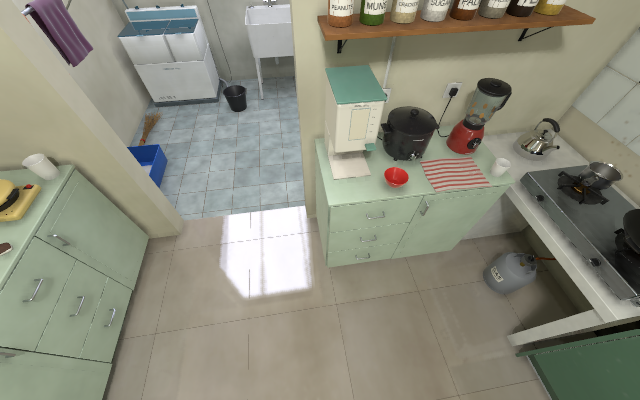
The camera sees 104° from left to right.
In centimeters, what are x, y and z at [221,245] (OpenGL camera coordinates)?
(-79.2, -36.6, -203.7)

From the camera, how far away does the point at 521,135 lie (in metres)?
1.62

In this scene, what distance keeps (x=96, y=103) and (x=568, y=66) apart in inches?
141.05

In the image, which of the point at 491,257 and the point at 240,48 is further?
the point at 240,48

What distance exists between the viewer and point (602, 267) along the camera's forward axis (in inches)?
43.14

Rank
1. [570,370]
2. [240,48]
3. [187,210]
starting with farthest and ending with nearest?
[240,48], [187,210], [570,370]

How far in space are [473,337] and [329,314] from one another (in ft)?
3.08

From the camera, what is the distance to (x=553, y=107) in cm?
162.0

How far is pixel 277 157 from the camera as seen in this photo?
2.66 metres

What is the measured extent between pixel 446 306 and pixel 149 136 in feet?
10.99

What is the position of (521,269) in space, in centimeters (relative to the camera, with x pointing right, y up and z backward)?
(130.0, -44.9, -163.4)

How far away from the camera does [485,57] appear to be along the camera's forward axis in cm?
128.3

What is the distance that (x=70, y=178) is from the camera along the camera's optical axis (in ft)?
4.46

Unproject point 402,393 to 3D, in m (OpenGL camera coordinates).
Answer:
(0.477, -1.119, -1.464)

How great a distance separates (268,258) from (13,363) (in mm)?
1278

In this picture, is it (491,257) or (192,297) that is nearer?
(192,297)

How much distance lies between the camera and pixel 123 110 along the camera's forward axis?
273.4 cm

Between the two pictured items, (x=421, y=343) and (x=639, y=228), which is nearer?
(x=639, y=228)

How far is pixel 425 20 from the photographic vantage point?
0.99 meters

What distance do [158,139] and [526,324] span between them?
3.70 metres

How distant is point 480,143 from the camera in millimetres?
1366

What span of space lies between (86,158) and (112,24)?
7.654 feet

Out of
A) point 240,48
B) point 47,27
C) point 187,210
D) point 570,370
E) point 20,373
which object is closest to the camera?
point 20,373
